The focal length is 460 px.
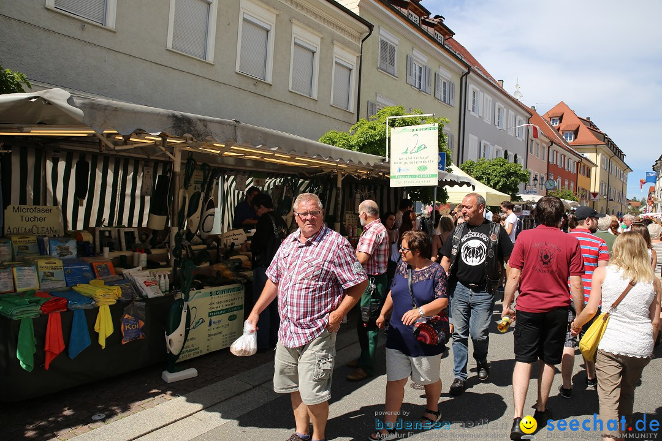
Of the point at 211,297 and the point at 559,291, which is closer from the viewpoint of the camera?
the point at 559,291

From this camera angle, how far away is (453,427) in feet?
12.3

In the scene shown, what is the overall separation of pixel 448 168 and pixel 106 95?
8.02 m

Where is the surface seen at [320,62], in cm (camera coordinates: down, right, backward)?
(-457, -29, -1343)

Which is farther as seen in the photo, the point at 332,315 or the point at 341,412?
the point at 341,412

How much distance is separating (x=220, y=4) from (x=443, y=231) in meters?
7.21

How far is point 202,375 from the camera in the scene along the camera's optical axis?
15.8 ft

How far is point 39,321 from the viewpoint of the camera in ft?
13.0

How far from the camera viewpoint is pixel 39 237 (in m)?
5.11

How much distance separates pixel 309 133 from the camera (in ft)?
43.5

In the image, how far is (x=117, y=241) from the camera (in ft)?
22.2

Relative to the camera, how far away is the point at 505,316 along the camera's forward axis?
154 inches

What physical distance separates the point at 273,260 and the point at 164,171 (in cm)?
466

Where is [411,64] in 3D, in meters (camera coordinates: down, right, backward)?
(-6.13, 3.17, -18.20)

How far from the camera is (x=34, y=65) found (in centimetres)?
741

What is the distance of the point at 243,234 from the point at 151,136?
3.09 metres

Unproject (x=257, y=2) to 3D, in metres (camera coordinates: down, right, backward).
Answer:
(-5.30, -1.80, -11.28)

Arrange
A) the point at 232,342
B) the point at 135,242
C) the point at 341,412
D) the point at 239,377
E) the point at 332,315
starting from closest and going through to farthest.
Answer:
the point at 332,315 < the point at 341,412 < the point at 239,377 < the point at 232,342 < the point at 135,242

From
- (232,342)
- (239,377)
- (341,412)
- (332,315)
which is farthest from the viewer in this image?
(232,342)

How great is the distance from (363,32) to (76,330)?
13.3m

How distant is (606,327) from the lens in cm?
345

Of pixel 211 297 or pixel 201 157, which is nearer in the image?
pixel 211 297

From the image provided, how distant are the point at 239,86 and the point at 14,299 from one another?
8036mm
